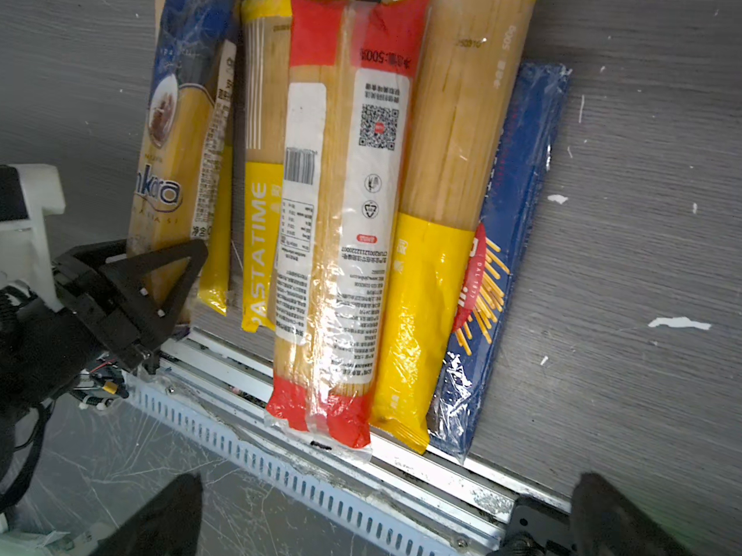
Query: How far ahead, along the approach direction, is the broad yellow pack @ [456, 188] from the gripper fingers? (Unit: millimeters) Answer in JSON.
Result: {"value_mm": 183}
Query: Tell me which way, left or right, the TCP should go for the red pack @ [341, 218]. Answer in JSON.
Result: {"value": "left"}
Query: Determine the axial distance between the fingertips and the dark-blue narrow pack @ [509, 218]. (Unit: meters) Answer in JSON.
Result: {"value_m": 0.190}
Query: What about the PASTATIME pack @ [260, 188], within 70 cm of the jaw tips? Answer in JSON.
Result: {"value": true}
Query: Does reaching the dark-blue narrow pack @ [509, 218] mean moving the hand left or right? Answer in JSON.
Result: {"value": "right"}
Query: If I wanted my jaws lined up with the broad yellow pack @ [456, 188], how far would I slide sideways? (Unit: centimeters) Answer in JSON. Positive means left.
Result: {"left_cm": -3.5}
